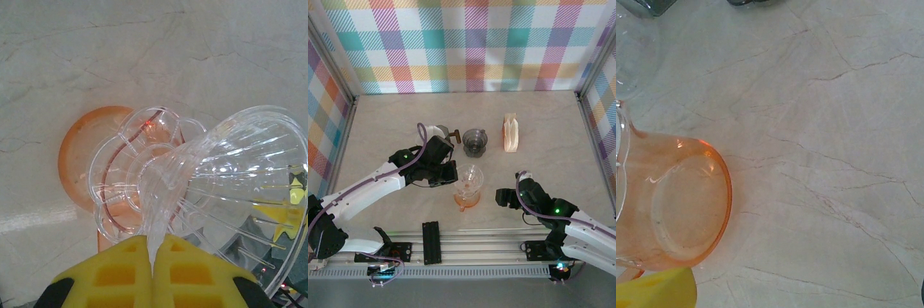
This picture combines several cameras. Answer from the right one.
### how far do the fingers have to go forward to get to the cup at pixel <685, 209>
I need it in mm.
129

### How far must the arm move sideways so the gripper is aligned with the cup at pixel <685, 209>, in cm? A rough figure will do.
10 left

